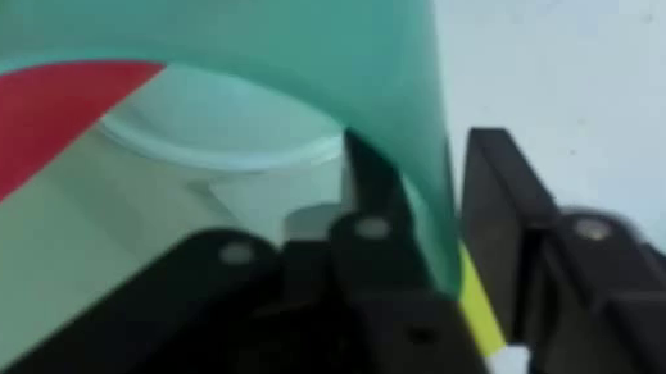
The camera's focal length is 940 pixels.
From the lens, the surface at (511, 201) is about six inches away.
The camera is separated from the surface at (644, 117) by twelve inches.
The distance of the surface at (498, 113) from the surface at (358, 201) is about six inches.
